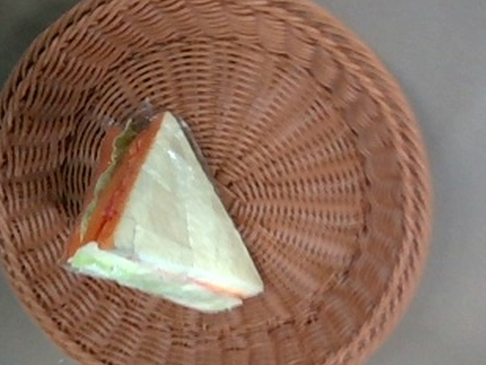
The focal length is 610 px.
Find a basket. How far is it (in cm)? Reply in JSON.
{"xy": [354, 88], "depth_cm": 38.1}
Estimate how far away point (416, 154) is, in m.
0.372
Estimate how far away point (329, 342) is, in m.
0.427
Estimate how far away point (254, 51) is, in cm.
40.8
